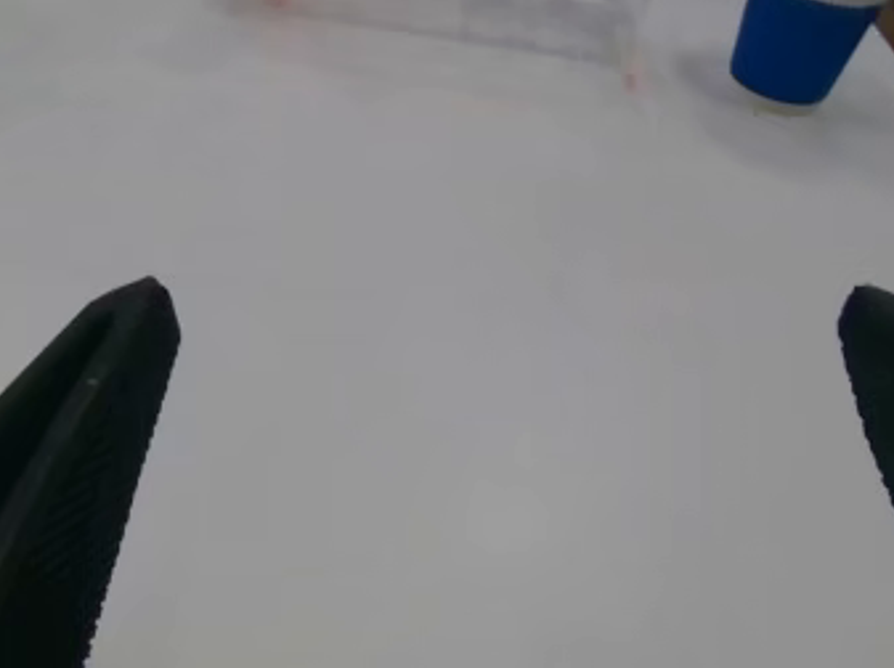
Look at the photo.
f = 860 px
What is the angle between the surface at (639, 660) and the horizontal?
0°.
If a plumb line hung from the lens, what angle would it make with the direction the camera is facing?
47°.
